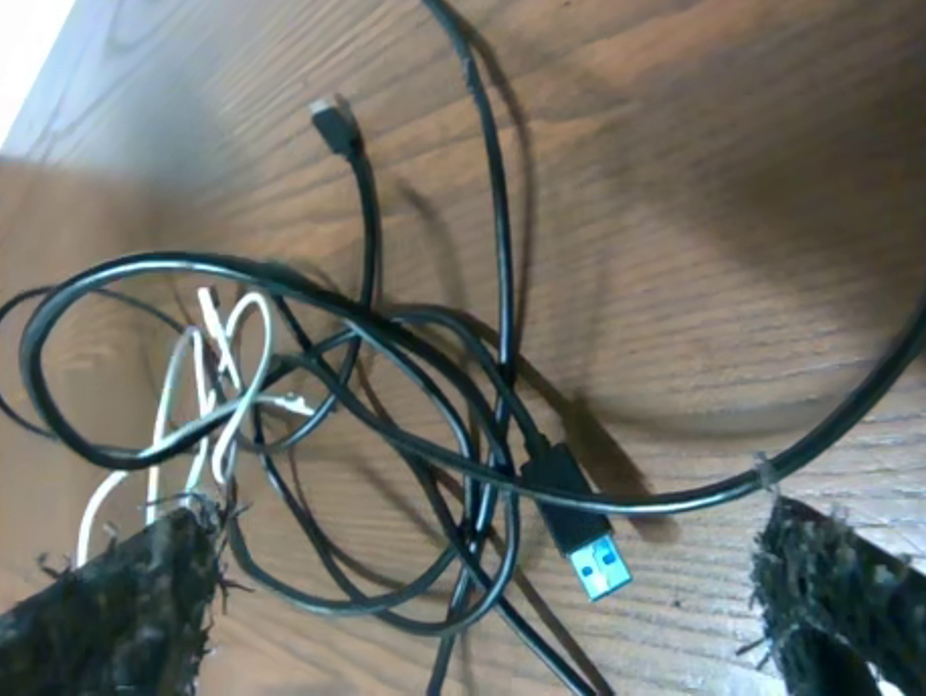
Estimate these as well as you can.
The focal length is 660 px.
(1) left shift needed to align gripper with the blue-tipped USB plug at (593, 561)?
Solution: nope
(2) What is the depth value of the blue-tipped USB plug at (593, 561), in millimetres? Just the number.
Solution: 178
